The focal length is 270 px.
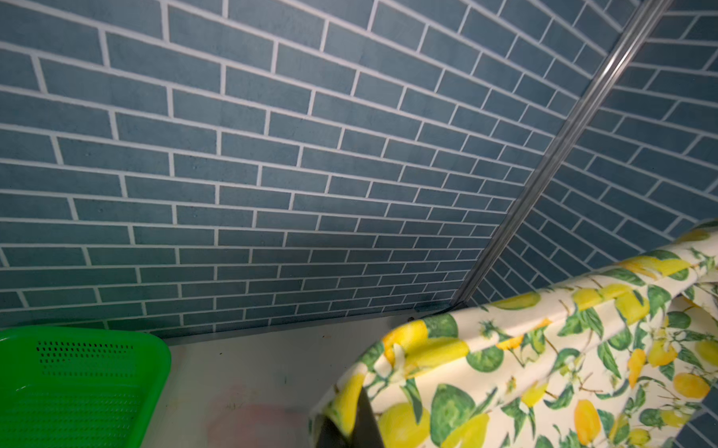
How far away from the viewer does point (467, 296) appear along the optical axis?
0.92 metres

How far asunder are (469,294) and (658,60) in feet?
2.17

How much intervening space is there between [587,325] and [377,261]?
0.52 metres

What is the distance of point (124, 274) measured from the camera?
44.0 cm

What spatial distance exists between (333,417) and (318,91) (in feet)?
1.40

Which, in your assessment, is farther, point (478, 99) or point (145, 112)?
point (478, 99)

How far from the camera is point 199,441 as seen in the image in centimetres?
41.1

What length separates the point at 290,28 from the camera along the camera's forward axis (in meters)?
0.37

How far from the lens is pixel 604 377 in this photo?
8.01 inches

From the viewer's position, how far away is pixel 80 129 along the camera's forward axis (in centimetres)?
32.8

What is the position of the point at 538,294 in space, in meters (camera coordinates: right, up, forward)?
(0.110, -0.041, 0.167)

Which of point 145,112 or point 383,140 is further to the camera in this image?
point 383,140

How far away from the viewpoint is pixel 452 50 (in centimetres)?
47.4

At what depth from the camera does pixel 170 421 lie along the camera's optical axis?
420 millimetres

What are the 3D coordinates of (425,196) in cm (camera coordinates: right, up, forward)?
(15.3, 5.6, 63.2)

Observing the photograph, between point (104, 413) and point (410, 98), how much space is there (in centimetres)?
70.7

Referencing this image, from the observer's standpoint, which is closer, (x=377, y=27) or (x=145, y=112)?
(x=145, y=112)
